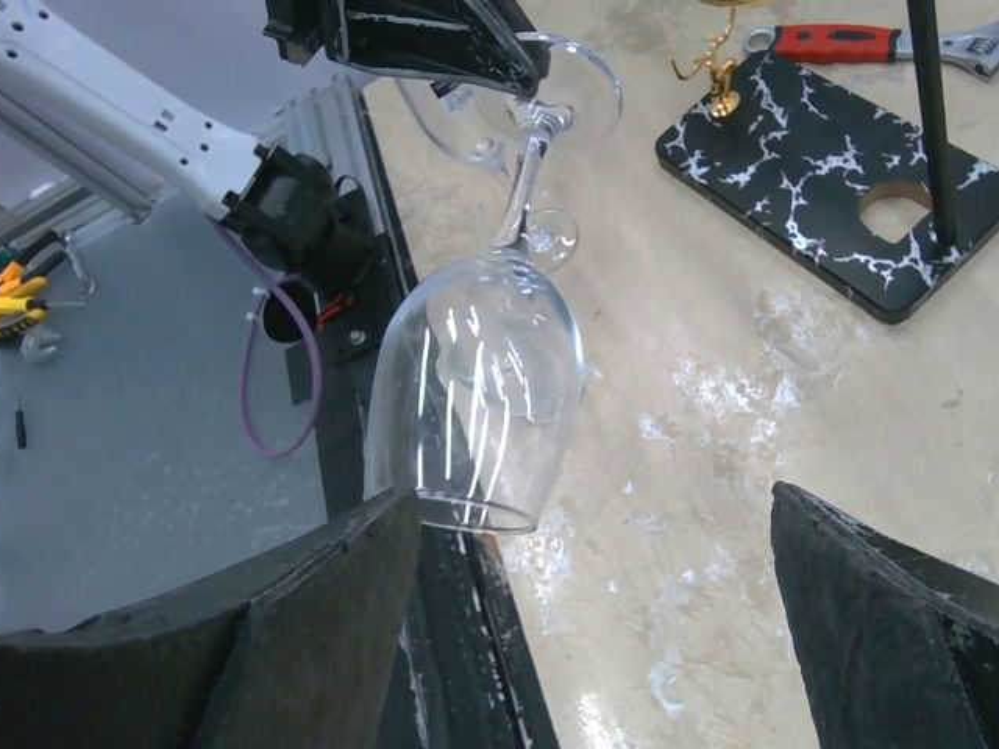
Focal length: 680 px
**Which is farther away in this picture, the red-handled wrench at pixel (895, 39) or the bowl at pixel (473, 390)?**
the red-handled wrench

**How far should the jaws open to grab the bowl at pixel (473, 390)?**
about 0.075 m

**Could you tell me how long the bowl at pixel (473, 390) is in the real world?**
about 0.107 m

